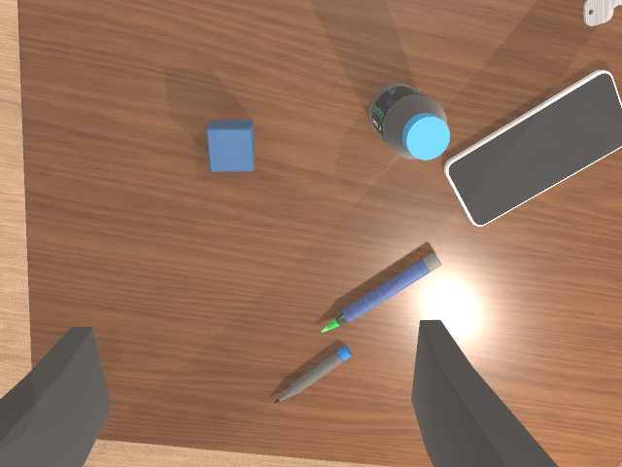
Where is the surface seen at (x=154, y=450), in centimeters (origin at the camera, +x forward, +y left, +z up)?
(156.1, 51.6, -71.5)

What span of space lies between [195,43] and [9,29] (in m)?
0.886

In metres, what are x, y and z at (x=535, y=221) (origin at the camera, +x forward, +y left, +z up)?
(0.469, -0.223, 0.012)

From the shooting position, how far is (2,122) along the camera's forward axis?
1.092m

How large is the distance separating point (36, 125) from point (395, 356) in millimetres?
418

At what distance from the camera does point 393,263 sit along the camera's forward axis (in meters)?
0.479

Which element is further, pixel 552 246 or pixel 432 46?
pixel 552 246

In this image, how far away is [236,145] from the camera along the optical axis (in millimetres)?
382

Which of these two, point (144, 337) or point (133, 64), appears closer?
point (133, 64)

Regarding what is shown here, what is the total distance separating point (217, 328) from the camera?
1.633 ft

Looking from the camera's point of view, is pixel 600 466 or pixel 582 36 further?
pixel 600 466

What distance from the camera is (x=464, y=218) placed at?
46.3 cm

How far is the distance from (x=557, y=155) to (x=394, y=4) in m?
0.201

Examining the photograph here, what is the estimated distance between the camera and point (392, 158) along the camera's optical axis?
0.432 m

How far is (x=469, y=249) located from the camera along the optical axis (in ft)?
1.568

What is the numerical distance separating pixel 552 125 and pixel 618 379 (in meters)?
0.345

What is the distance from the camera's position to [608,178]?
17.91 inches
